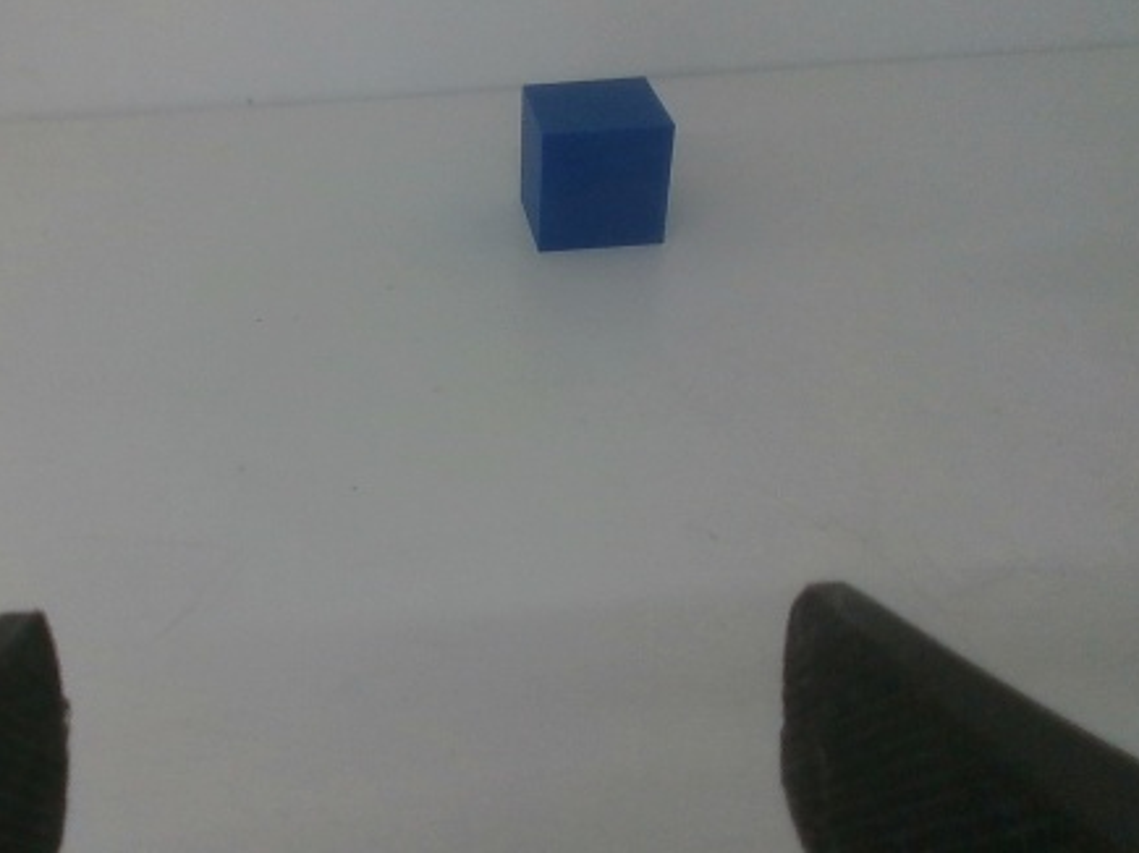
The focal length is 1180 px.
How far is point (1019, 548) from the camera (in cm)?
32.5
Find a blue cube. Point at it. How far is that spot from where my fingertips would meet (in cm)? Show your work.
Where the fingertips would meet: pixel (433, 690), depth ≈ 11.9 cm
Blue cube: pixel (598, 166), depth ≈ 44.4 cm
Forward = object depth - fingertip depth = 44.4 - 11.9 = 32.5 cm
Right of the fingertips ≈ 7.2 cm
Down from the fingertips ≈ -11.2 cm
Straight-line distance = √(forward² + right² + down²) = √(32.5² + 7.2² + (-11.2)²) = 35.1 cm
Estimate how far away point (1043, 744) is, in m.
0.084
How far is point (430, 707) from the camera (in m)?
0.291
